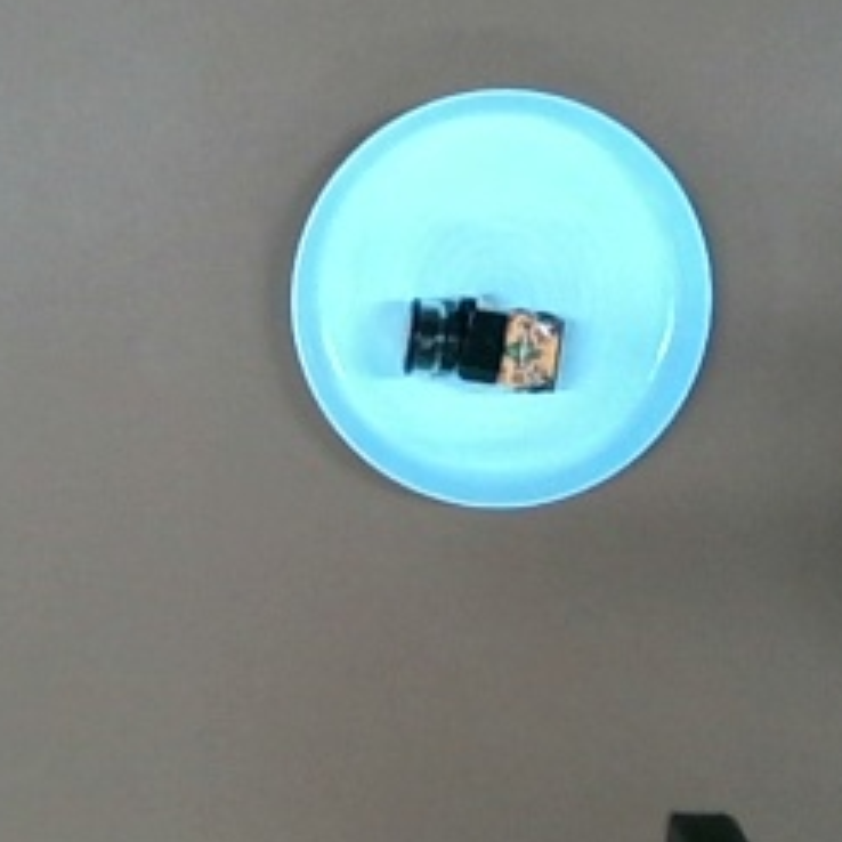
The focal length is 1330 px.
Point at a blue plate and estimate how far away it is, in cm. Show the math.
Pixel: (494, 196)
Opposite edges: (292, 297), (710, 297)
Apparent size = 710 - 292 = 418 px
Actual size ≈ 18.6 cm
Depth = focal length × actual size / apparent size = 1330 × 18.6 / 418 = 59.2 cm
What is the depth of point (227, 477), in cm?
61.9
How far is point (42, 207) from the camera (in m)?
0.606
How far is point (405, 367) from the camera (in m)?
0.584
